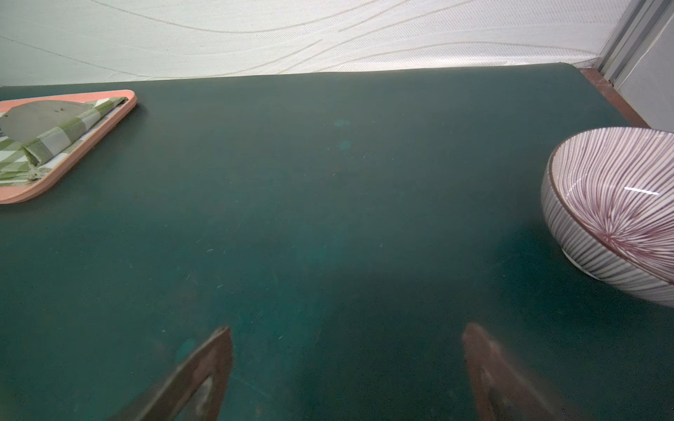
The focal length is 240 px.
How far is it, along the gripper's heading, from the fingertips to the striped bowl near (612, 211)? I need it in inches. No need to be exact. 4 inches
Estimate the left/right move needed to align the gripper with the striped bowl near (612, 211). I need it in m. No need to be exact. 0.20 meters right
